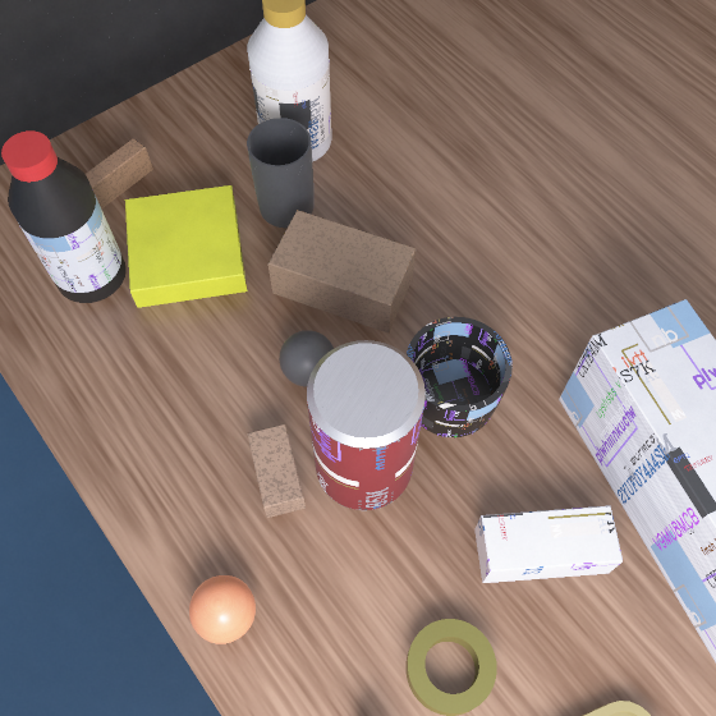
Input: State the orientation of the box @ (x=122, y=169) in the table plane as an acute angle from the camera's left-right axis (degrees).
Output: 48°.
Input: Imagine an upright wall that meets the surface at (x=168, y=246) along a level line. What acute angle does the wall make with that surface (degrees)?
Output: 90°.
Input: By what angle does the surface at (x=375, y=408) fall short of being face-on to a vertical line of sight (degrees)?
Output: 0°.
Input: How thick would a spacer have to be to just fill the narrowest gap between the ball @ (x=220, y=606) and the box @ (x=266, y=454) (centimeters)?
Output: 4.6 centimeters.
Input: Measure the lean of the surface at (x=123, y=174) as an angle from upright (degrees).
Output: 1°.
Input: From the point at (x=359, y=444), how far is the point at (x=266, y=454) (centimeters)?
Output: 11.8 centimeters.
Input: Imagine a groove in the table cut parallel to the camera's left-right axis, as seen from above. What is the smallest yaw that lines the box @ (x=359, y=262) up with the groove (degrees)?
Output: 22°.
